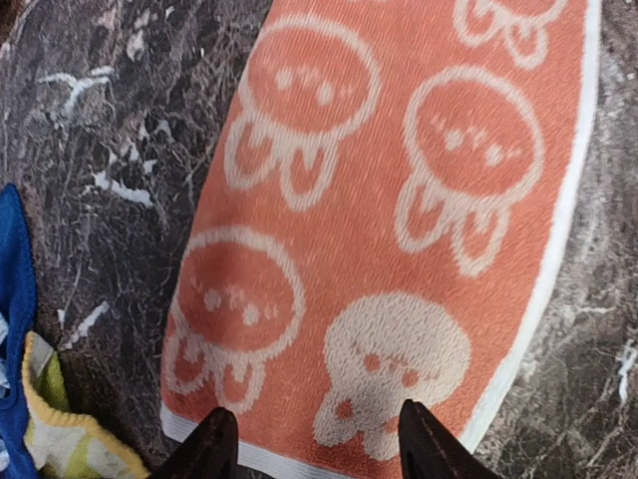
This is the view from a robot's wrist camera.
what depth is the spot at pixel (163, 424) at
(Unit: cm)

13.6 cm.

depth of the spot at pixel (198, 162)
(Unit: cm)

12.6 cm.

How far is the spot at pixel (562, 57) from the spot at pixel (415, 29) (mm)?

61 mm.

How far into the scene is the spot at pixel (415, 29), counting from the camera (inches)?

4.1 in.

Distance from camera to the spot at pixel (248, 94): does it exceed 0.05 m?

Yes.

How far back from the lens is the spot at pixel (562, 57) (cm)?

9.4 cm.

